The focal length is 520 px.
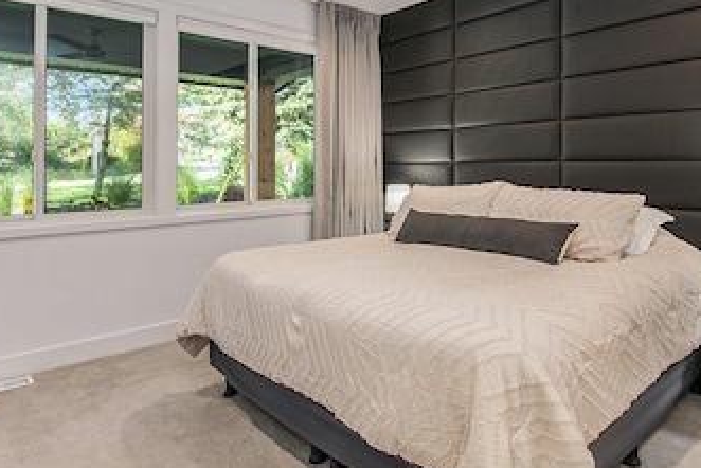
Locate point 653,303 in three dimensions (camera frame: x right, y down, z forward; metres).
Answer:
(1.23, 0.28, 2.04)

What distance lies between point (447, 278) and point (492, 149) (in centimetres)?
187

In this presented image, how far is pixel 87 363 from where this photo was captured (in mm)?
3549

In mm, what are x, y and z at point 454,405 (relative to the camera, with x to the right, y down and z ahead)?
(300, 463, 1505)

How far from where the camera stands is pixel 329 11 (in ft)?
14.1

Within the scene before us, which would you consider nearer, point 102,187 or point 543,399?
point 543,399

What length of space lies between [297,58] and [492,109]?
1750mm

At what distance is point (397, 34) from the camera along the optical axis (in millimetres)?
4505

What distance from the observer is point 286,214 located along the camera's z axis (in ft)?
14.4

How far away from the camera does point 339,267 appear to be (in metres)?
2.45

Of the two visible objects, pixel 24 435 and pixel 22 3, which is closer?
pixel 24 435

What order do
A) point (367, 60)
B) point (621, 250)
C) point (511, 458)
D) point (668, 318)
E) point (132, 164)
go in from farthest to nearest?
point (367, 60) > point (132, 164) > point (621, 250) > point (668, 318) > point (511, 458)

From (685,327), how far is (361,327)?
149 cm

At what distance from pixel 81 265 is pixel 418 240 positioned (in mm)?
2110

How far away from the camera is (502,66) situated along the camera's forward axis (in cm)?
361

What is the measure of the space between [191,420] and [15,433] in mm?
759

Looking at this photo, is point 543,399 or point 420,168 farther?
point 420,168

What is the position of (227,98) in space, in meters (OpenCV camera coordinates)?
(-0.94, -1.10, 4.18)

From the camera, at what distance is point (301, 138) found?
4.57 metres

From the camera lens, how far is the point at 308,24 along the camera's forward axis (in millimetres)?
4288

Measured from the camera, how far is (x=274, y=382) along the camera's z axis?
2.40 meters

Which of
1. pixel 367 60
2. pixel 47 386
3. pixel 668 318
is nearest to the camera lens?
pixel 668 318

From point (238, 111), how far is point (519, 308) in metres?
3.16
